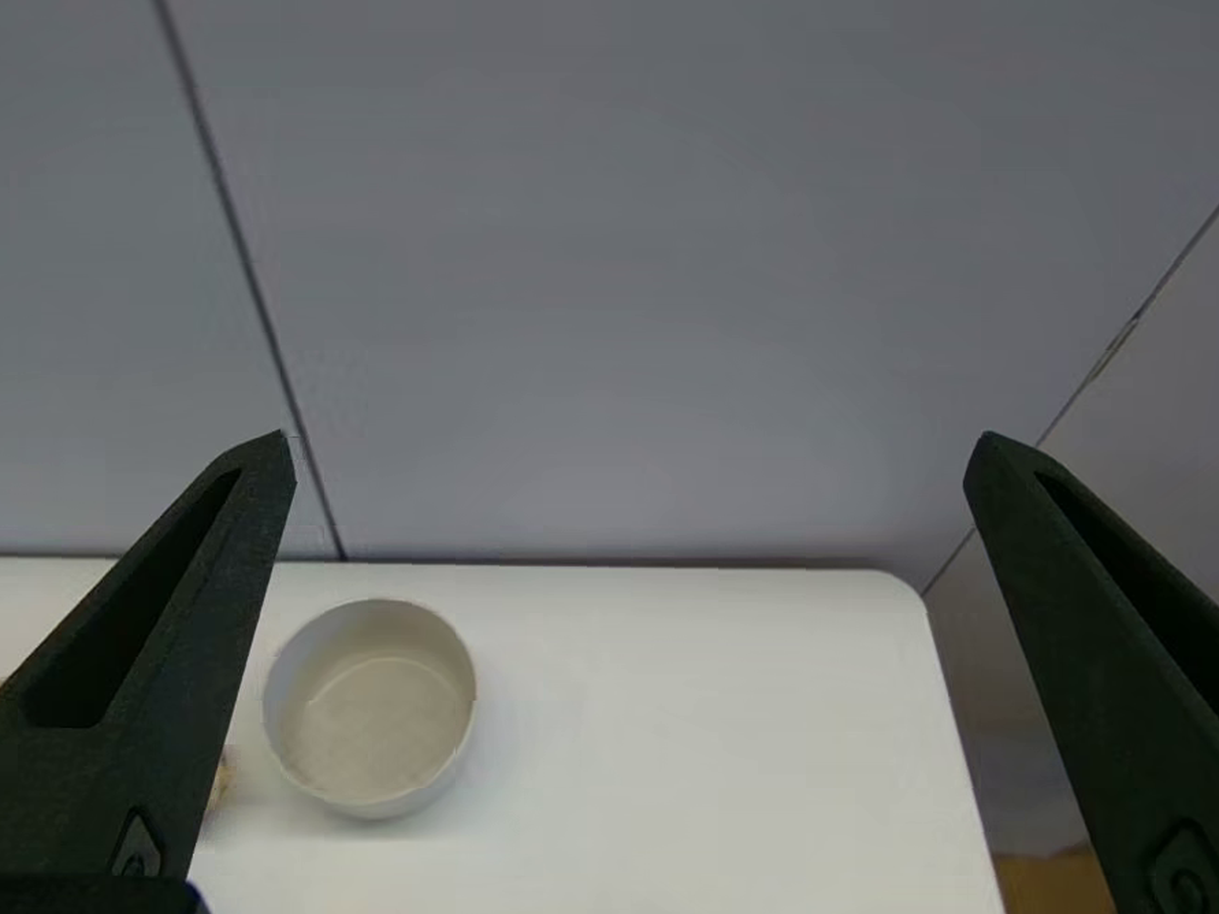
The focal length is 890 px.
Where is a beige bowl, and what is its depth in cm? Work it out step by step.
Location: (370, 686)
Opposite edges: (270, 672), (467, 737)
Span in the image = sqrt((467 - 270)**2 + (737 - 672)**2) = 207 px
Real span ~ 11.2 cm
Distance = focal length * real span / span in the image = 890 * 11.2 / 207 = 48.2 cm
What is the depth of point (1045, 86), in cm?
32.3
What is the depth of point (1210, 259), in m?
0.390
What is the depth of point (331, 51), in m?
0.310
